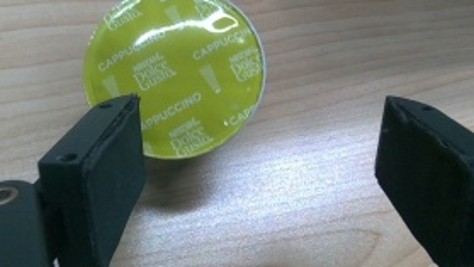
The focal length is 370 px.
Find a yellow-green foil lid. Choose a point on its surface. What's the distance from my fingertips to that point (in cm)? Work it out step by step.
Where the fingertips would meet: pixel (254, 110), depth: about 10.8 cm
Yellow-green foil lid: pixel (174, 53), depth: about 9.9 cm
Ahead = object depth - fingertip depth = 9.9 - 10.8 = -0.9 cm
Right of the fingertips: about -2.2 cm
Down from the fingertips: about -1.5 cm
Distance = sqrt(ahead^2 + right^2 + down^2) = sqrt((-0.9)^2 + (-2.2)^2 + (-1.5)^2) = 2.8 cm
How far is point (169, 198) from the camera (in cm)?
12.2
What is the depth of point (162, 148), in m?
0.101
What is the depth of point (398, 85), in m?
0.180
